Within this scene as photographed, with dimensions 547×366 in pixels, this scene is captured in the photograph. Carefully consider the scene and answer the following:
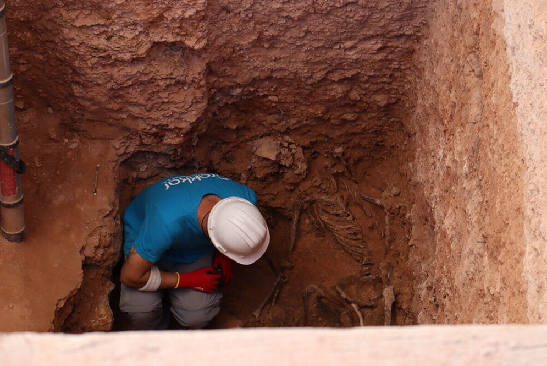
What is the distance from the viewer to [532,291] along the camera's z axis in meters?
1.63

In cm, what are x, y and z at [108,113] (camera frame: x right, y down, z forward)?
(-85, -36, 296)

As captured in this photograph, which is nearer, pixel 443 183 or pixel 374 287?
pixel 443 183

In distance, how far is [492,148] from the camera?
2.06m

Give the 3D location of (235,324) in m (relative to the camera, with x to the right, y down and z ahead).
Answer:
(-0.23, 0.85, 3.44)

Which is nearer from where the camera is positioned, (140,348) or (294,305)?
(140,348)

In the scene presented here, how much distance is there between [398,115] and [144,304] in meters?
1.80

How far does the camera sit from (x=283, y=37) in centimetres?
298

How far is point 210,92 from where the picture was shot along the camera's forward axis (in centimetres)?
314

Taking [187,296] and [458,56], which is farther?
[187,296]

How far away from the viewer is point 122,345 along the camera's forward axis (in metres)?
1.05

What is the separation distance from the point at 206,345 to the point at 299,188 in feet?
8.60

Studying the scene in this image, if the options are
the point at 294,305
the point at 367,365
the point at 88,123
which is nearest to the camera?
the point at 367,365

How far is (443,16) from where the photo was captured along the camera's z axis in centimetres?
268

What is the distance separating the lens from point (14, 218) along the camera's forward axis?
8.40 ft

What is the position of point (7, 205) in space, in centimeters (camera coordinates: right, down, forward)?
(-116, 10, 250)

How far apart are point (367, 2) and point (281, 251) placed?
1649mm

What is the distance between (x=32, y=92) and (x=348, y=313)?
6.92 ft

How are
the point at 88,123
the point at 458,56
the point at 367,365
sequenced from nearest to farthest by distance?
the point at 367,365
the point at 458,56
the point at 88,123

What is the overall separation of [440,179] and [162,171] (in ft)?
5.16

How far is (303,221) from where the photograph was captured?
12.3 feet

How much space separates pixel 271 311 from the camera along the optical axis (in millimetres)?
3467

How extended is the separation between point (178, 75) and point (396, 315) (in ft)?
5.65
